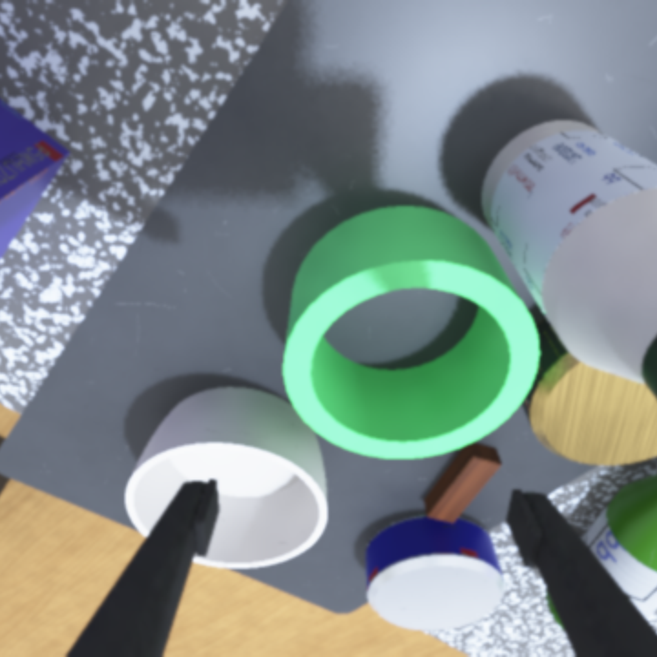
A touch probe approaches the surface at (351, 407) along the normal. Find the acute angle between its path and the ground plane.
0°
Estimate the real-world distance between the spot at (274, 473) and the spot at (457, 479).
4.1 inches
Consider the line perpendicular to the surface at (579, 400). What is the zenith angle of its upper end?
0°
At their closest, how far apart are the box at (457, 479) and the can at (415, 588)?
0.2 inches
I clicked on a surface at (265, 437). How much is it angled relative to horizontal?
87°
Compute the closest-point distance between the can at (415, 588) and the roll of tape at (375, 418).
4.2 inches
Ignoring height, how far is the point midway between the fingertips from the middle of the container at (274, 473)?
5.0 inches
